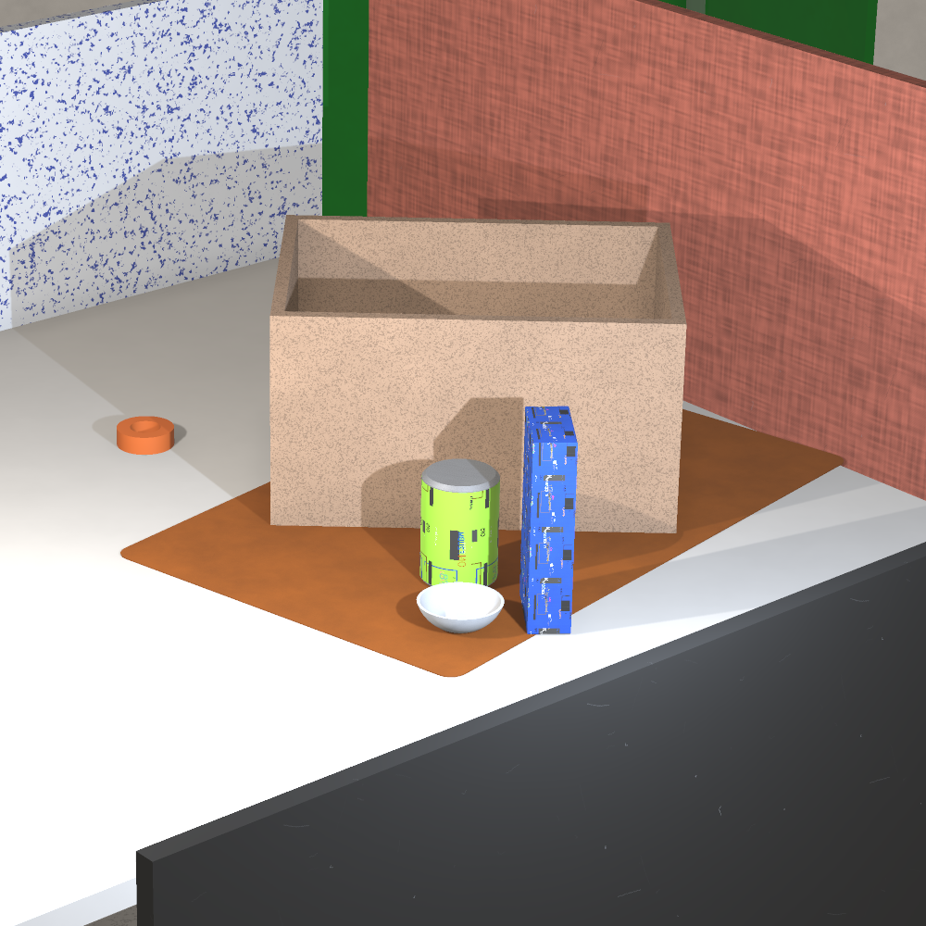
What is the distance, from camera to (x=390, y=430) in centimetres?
325.4

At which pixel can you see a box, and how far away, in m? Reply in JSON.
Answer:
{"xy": [548, 519], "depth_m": 3.035}

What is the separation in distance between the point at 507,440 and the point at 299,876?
871 millimetres

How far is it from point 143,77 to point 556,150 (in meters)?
0.478

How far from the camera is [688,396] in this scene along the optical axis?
376.4 centimetres

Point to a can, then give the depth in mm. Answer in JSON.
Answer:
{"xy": [459, 522], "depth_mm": 3126}

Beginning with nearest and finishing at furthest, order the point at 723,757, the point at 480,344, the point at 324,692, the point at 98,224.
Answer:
the point at 723,757
the point at 324,692
the point at 480,344
the point at 98,224

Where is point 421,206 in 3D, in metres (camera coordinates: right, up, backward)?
(-0.050, 0.310, -4.039)

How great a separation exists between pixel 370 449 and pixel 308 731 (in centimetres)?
44.2

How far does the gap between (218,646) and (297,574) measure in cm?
16.9

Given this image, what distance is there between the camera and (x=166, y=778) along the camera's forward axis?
2.814 m

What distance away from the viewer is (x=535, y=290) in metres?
3.502

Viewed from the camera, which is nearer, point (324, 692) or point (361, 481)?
point (324, 692)

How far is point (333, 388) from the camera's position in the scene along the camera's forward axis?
127.44 inches

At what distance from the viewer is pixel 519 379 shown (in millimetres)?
3233

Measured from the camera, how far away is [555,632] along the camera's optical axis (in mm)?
3080

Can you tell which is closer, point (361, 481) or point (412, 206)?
point (361, 481)

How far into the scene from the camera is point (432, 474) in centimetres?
314.0

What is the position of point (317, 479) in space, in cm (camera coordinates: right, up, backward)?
(-14.3, -1.6, -327.5)
